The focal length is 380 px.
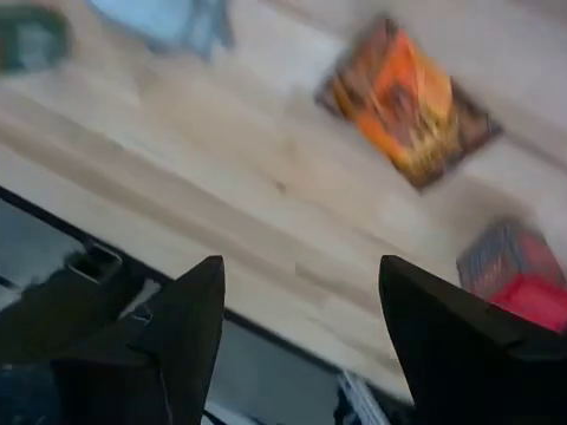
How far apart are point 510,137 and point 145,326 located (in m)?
0.30

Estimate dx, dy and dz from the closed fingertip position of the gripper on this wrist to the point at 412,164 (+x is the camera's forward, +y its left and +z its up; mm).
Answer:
(195, -94, 56)

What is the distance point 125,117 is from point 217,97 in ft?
0.33

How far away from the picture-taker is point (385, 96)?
0.28 meters

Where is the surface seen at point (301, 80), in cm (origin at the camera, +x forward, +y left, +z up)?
(30.2, -1.4, 10.4)

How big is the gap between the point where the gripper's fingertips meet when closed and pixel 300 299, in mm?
322

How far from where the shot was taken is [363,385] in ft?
1.50

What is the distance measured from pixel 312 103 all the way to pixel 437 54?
96 mm

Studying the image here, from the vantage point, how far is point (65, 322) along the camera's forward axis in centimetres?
37.0

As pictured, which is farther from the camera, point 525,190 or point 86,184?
point 86,184

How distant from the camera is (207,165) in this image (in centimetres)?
36.6

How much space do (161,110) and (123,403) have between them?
336 millimetres

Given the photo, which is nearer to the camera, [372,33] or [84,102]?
[372,33]

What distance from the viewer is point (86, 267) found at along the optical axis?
0.42 m

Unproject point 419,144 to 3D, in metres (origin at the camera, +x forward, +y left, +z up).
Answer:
(0.292, -0.103, 0.051)

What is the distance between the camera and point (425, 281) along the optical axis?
0.09 metres

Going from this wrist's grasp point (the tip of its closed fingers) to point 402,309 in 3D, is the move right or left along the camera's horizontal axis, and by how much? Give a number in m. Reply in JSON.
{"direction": "right", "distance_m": 0.020}

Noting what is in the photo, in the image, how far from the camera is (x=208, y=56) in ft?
1.02

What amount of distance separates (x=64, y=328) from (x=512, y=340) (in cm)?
40.2

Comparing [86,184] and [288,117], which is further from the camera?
[86,184]

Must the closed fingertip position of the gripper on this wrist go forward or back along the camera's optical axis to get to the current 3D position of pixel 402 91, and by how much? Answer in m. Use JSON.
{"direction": "forward", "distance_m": 0.164}

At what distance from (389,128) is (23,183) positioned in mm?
422

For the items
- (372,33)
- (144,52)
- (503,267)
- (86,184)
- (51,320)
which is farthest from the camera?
(86,184)

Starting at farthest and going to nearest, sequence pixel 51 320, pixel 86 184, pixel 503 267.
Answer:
pixel 86 184, pixel 51 320, pixel 503 267

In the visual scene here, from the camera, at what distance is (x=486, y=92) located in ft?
0.90

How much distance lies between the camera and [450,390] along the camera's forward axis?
0.243ft

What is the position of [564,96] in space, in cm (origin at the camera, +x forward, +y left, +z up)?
(26.2, -19.0, 7.9)
